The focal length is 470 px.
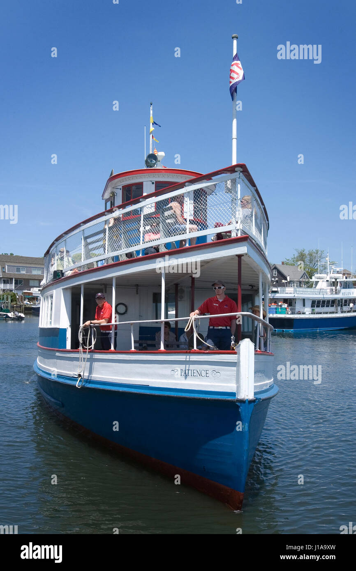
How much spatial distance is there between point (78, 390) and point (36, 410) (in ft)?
16.6

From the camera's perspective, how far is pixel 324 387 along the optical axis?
1948cm

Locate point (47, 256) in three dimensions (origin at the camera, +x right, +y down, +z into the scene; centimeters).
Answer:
(-423, -93, 1528)

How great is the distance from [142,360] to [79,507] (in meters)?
2.62

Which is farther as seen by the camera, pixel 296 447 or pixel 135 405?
pixel 296 447

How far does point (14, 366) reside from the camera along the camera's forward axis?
23.9 m

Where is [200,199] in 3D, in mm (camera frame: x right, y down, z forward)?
(416, -1571, 8562)

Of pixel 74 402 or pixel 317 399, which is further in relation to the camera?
pixel 317 399

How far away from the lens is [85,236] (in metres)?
10.9

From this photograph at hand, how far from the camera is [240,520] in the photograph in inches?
287

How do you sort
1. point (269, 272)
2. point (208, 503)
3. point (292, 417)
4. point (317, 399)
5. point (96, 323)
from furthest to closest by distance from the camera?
point (317, 399) > point (292, 417) > point (269, 272) > point (96, 323) > point (208, 503)

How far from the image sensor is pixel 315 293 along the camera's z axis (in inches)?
2288

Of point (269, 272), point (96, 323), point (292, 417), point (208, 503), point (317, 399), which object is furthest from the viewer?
point (317, 399)

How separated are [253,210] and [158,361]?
313cm

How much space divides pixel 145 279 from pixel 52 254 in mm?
5013

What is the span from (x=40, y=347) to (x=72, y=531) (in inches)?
310

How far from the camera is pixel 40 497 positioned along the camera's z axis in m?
8.18

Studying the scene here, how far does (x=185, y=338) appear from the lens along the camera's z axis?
9.92 m

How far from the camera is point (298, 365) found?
2694cm

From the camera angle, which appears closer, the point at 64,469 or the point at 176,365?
the point at 176,365

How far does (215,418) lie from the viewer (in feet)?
23.6

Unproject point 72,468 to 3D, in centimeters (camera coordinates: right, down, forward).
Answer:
(-213, 369, 949)

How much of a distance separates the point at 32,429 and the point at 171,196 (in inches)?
298
